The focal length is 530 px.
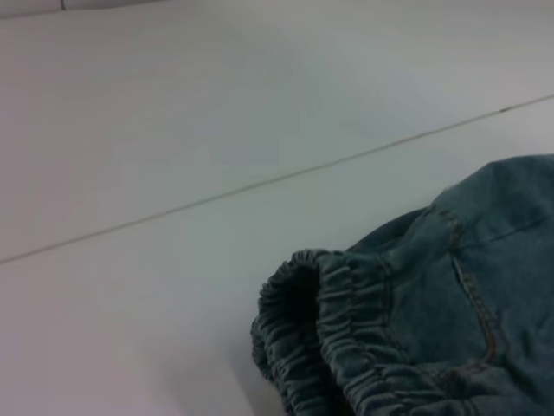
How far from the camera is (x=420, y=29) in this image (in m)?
0.720

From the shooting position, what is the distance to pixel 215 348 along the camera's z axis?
289 mm

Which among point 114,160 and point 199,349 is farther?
point 114,160

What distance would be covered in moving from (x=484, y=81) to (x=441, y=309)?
36.4 centimetres

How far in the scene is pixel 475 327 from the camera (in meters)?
0.289

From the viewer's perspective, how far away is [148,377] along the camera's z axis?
27.5 cm

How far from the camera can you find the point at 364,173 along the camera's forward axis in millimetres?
427

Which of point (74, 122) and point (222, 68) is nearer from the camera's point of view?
point (74, 122)

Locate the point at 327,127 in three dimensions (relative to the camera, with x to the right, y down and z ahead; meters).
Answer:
(0.053, -0.077, 0.493)

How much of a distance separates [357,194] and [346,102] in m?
0.164

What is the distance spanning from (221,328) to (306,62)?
0.410 meters

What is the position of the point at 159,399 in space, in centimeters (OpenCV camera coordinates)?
(-5.5, 9.4, 26.5)

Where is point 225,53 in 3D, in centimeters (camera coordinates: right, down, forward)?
(-5.6, -19.5, 65.5)

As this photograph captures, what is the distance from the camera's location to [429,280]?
30.6cm

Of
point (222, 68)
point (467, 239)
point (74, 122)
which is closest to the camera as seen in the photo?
point (467, 239)

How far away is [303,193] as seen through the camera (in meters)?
0.406

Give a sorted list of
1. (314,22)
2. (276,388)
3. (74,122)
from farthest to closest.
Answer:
(314,22), (74,122), (276,388)

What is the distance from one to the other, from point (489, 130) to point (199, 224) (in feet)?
0.932

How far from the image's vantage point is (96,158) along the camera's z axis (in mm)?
453

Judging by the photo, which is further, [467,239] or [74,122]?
[74,122]

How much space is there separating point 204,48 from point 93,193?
1.080ft

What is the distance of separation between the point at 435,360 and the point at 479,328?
0.118ft

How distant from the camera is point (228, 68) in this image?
24.10 inches
